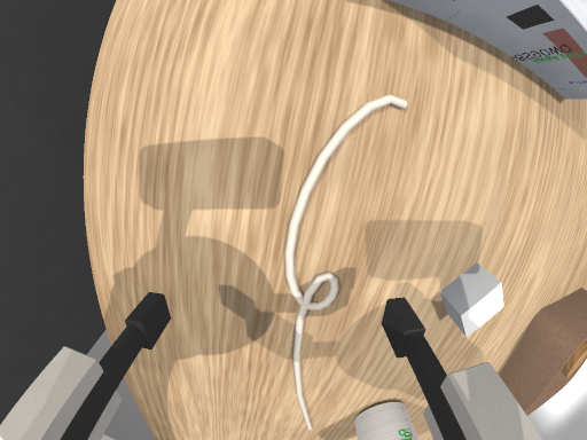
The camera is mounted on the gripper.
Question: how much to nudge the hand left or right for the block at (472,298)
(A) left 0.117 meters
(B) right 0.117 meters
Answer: B

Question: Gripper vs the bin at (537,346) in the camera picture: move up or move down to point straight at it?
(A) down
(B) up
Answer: A

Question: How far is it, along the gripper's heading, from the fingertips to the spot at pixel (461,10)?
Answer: 0.022 meters

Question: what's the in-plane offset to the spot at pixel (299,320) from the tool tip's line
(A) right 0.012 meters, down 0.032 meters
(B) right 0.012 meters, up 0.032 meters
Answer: A

